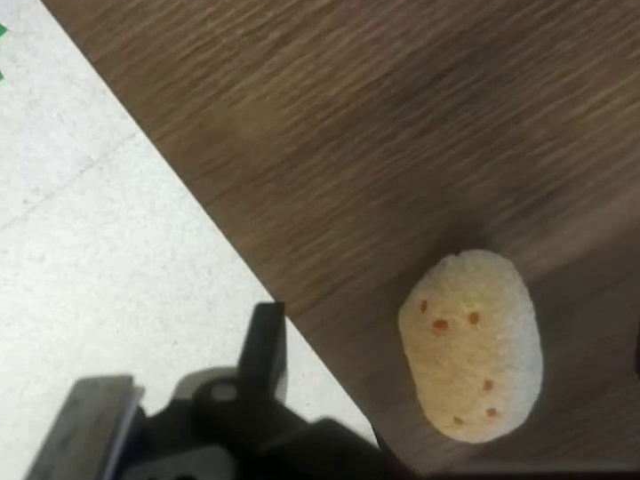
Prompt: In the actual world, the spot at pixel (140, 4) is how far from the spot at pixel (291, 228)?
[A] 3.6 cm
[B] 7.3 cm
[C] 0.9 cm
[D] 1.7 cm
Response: B

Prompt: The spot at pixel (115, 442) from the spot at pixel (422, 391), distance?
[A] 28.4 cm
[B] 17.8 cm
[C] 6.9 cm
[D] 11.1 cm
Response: D

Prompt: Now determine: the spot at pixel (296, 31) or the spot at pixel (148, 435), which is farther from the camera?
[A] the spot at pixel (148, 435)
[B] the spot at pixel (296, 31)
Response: B

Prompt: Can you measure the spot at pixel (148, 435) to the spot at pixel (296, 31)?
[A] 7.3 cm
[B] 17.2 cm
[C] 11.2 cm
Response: C

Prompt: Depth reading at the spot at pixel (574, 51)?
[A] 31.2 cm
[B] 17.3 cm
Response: B

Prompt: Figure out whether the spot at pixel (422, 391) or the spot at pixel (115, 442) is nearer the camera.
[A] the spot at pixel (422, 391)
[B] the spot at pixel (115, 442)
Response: B

